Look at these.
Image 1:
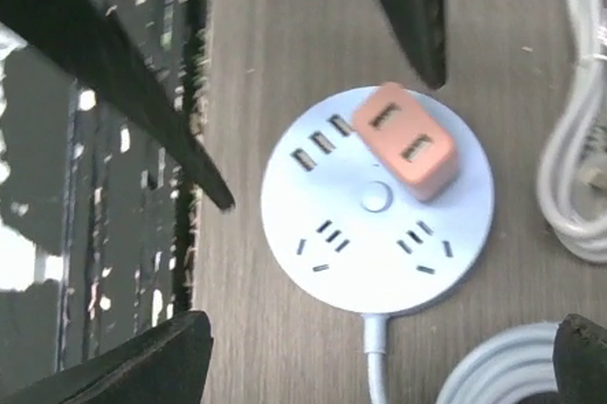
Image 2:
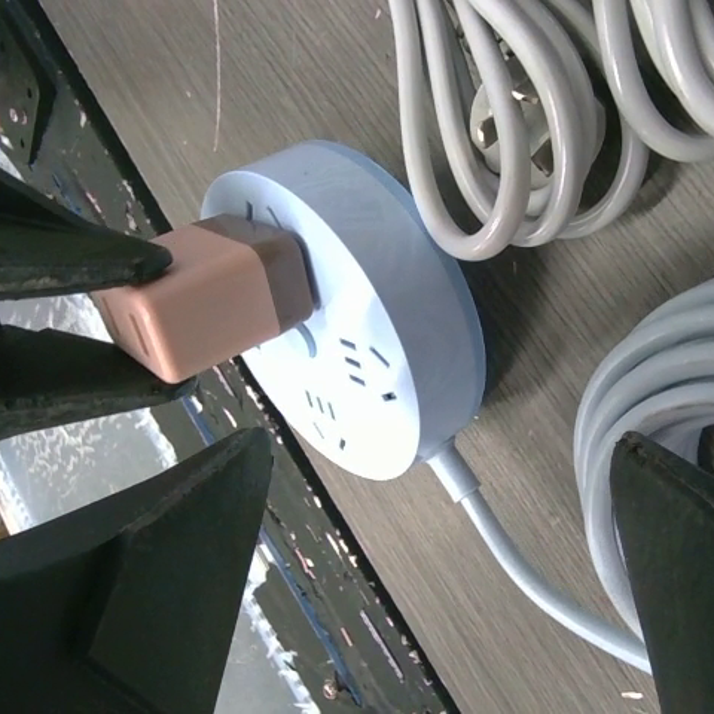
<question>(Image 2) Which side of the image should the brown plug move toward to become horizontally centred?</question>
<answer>right</answer>
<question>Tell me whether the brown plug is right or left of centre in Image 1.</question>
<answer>right</answer>
